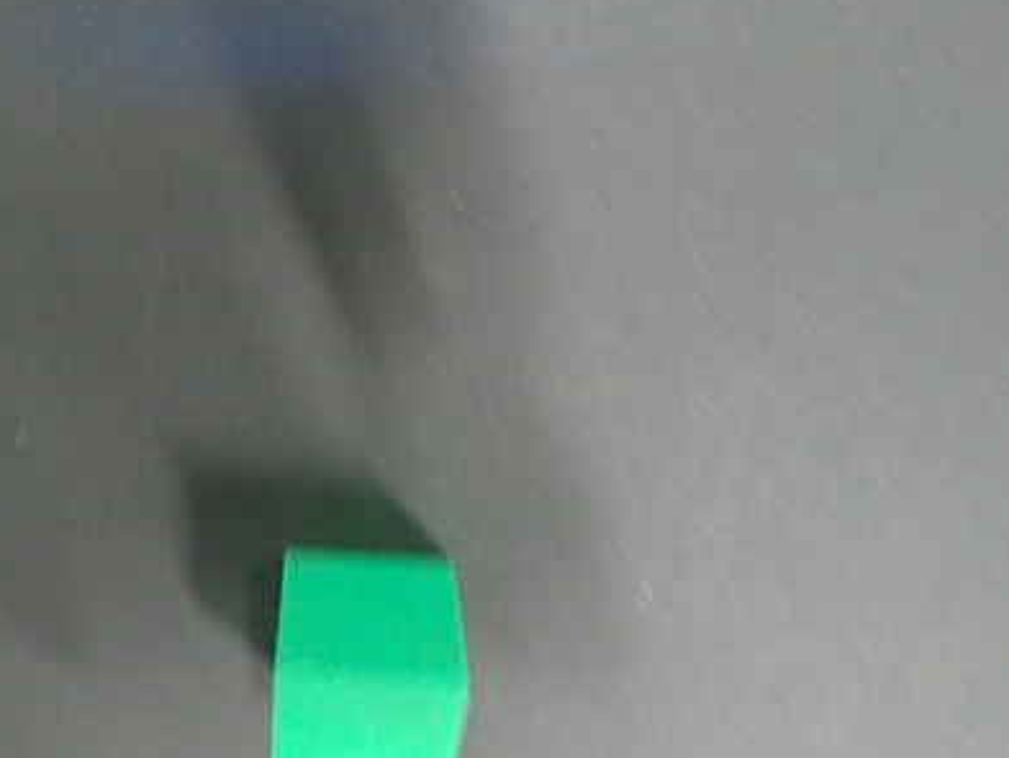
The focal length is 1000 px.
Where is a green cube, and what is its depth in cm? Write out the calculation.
Position in the image: (370, 679)
Edges: (276, 678), (469, 685)
Apparent size = √((469 - 276)² + (685 - 678)²) = 193 px
Actual size ≈ 3.5 cm
Depth = focal length · actual size / apparent size = 1000 · 3.5 / 193 = 18.1 cm
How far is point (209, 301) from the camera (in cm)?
17.0
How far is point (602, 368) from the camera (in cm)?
18.2
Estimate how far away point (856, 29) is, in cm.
15.1
